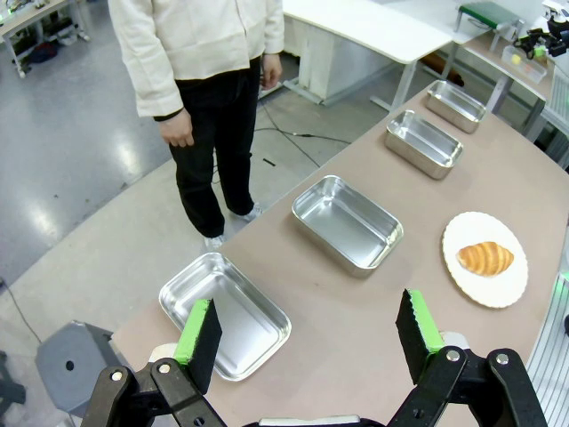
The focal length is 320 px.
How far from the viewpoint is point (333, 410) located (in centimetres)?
42.1

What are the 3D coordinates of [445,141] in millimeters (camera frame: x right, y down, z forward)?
(404, -191, 724)

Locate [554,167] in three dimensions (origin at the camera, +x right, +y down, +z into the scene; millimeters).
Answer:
(879, -165, 778)

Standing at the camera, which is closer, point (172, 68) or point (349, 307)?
point (349, 307)

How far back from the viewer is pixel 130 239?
1.582 metres

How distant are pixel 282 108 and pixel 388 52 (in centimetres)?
124.8

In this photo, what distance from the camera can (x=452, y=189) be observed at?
0.684 meters

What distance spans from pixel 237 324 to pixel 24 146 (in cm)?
262.2

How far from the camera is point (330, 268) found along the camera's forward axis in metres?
0.557

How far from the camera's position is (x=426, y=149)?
74.7 cm

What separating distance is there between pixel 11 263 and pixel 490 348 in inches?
87.59

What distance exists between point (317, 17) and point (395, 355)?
1343 mm

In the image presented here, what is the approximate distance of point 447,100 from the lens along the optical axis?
877 mm

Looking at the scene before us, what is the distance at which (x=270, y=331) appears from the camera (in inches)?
19.05

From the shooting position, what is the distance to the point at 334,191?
2.013 ft

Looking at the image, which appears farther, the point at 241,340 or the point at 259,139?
the point at 259,139

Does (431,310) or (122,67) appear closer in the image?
(431,310)
